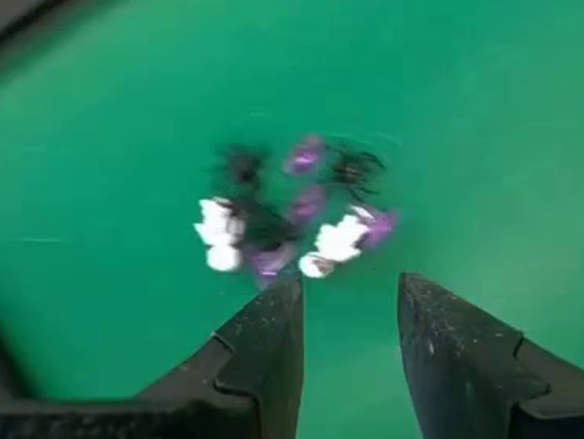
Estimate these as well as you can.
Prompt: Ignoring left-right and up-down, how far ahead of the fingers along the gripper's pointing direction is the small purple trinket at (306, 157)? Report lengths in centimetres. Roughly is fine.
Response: 15

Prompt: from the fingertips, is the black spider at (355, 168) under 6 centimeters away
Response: nope

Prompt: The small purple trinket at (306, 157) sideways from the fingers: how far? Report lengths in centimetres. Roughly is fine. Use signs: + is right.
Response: -1

